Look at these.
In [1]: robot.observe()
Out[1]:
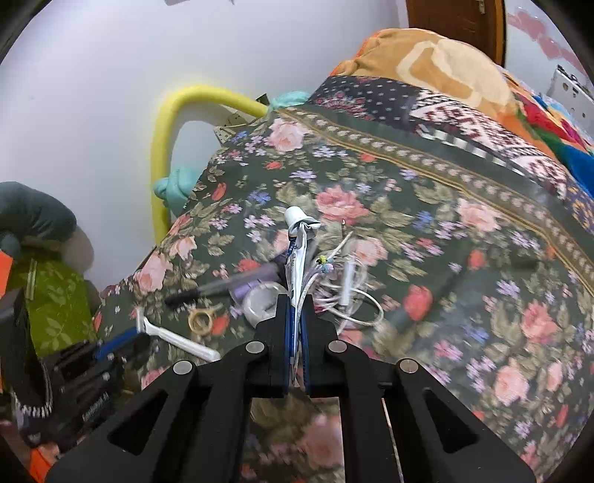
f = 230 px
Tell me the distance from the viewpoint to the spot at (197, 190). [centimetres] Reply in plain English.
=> I'd estimate 31.6 centimeters.
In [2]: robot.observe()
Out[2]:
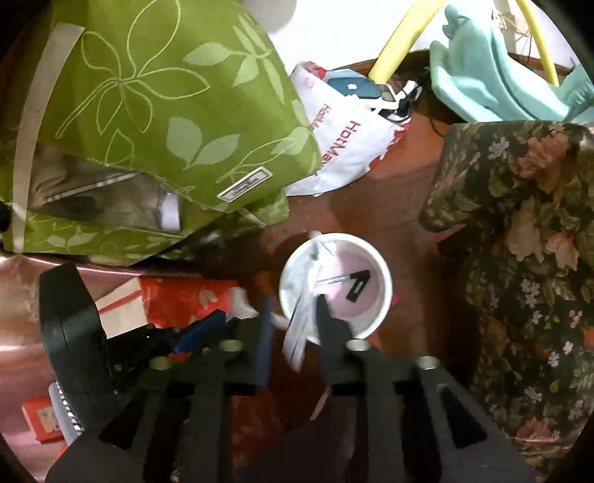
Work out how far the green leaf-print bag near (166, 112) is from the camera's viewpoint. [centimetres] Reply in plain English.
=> It's about 11.7 centimeters away.
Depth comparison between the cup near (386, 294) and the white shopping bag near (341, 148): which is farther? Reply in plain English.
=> The farther one is the white shopping bag.
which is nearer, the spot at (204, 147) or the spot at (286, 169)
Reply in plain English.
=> The spot at (204, 147), it seems.
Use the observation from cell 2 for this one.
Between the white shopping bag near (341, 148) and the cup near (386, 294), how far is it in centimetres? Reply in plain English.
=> Straight line: 30.8 centimeters.
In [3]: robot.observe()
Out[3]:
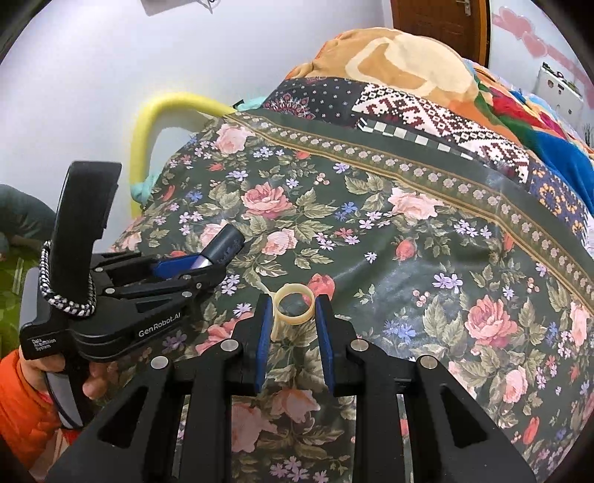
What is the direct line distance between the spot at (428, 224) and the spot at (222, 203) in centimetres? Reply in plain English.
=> It comes to 22.0 centimeters.
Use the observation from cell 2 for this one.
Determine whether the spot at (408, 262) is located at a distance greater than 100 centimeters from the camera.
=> no
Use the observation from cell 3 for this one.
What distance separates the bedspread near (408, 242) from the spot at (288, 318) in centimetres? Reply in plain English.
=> My estimate is 13.5 centimeters.
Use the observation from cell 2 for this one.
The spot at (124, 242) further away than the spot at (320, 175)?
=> no
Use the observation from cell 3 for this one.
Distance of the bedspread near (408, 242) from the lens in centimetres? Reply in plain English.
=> It's roughly 18.8 centimeters from the lens.
